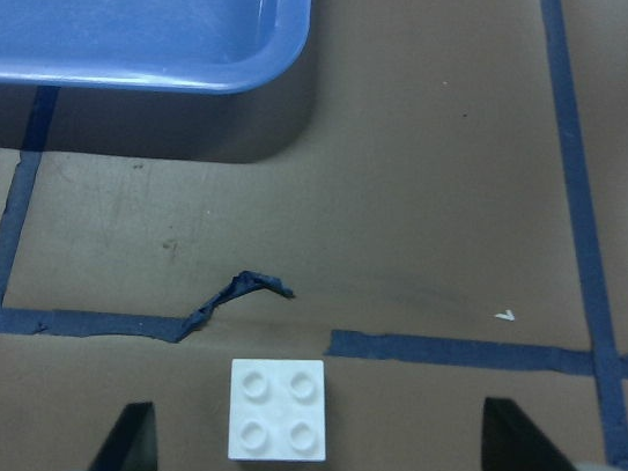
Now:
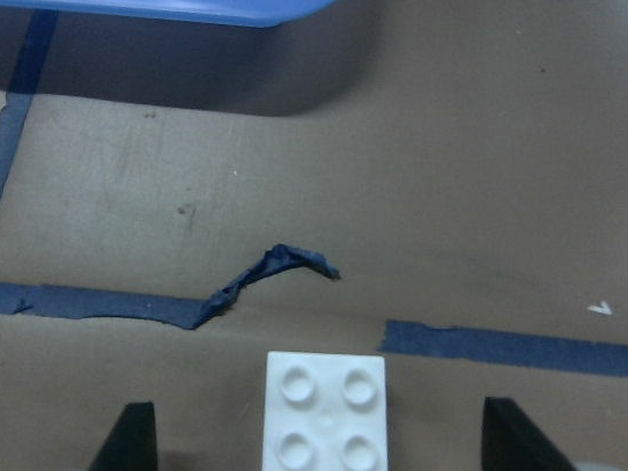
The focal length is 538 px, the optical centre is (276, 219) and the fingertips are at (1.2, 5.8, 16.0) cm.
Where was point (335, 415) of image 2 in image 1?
[284, 407]
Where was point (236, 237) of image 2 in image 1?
[210, 266]
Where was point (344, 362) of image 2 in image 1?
[291, 366]
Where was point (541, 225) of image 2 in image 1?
[459, 248]
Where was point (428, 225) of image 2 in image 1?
[366, 251]
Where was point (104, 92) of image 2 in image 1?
[100, 147]
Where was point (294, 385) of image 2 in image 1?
[252, 385]
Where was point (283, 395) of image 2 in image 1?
[244, 392]
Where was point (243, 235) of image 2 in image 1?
[215, 264]
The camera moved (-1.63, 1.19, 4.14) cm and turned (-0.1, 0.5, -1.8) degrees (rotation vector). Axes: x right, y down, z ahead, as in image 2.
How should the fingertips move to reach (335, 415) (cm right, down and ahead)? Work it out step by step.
In image 1: (284, 407)
Lens distortion: small
Without the rotation = (284, 407) rotated by (0.1, -0.5, 1.8) degrees = (273, 406)
Parallax in x = 273 - 335 = -62 px
Pixels from centre = 273 - 276 = -3 px
Depth = (focal length * move right - pixels from centre * move ahead) / parallax = (538 * (-1.63) - (-3) * 4.14) / (-62) = (-876.94 - (-12.42)) / (-62) = -864.52 / (-62) = 13.9 cm
Right of the camera = (x - centre x) * depth / focal length = (335 - 276) * 13.9 / 538 = 1.5 cm
Down from the camera = (y - centre y) * depth / focal length = (415 - 219) * 13.9 / 538 = 5.1 cm
Offset = (right, down, depth) - fingertips = (1.5, 5.1, 13.9) - (1.2, 5.8, 16.0) = (0.3, -0.7, -2.1) cm
Between the fingers? yes
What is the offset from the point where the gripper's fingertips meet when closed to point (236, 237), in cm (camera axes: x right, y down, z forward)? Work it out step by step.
In image 1: (210, 266)
Lens distortion: small
Without the rotation = (210, 266) rotated by (0.1, -0.5, 1.8) degrees = (204, 263)
Parallax in x = 204 - 236 = -32 px
Pixels from centre = 204 - 276 = -72 px
Depth = (focal length * move right - pixels from centre * move ahead) / parallax = (538 * (-1.63) - (-72) * 4.14) / (-32) = (-876.94 - (-298.08)) / (-32) = -578.86 / (-32) = 18.1 cm
Right of the camera = (x - centre x) * depth / focal length = (236 - 276) * 18.1 / 538 = -1.3 cm
Down from the camera = (y - centre y) * depth / focal length = (237 - 219) * 18.1 / 538 = 0.6 cm
Offset = (right, down, depth) - fingertips = (-1.3, 0.6, 18.1) - (1.2, 5.8, 16.0) = (-2.5, -5.2, 2.1) cm
Between the fingers? no
